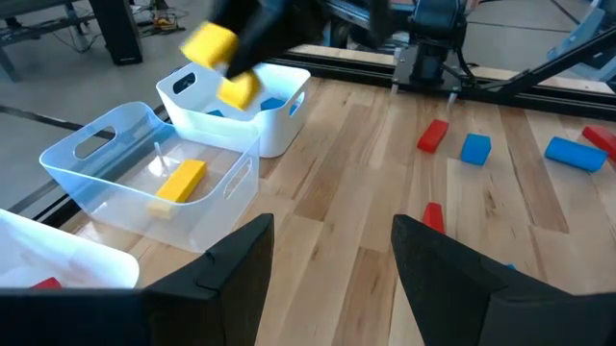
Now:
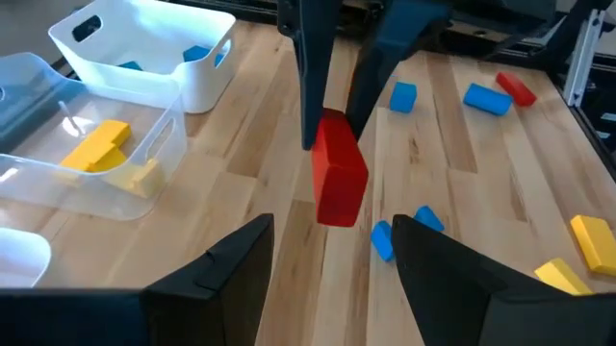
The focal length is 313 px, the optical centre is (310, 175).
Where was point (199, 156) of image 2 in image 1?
[269, 197]
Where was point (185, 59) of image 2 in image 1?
[262, 108]
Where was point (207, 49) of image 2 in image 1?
[282, 100]
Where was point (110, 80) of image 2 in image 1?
[198, 125]
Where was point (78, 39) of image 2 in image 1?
[176, 92]
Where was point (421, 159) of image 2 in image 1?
[498, 213]
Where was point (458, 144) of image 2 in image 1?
[542, 200]
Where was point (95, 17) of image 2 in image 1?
[191, 74]
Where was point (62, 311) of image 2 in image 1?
on the gripper
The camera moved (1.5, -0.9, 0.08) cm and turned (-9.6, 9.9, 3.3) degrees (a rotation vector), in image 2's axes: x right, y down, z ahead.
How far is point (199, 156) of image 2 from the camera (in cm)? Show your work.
Same point in image 1: (269, 197)
Lens distortion: small
Without the rotation = (269, 197) rotated by (9.6, -9.9, -3.3) degrees = (212, 148)
Parallax in x = 212 - 199 = 13 px
Pixels from centre = 212 - 310 = -98 px
Depth = (focal length * move right - pixels from centre * move ahead) / parallax = (313 * 1.5 - (-98) * 0.08) / 13 = (469.5 - (-7.84)) / 13 = 477.34 / 13 = 36.7 cm
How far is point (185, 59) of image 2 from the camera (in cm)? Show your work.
Same point in image 1: (262, 108)
Lens distortion: small
Without the rotation = (262, 108) rotated by (9.6, -9.9, -3.3) degrees = (194, 51)
Parallax in x = 194 - 185 = 9 px, too small to triangulate
Depth ≈ 44.1 cm
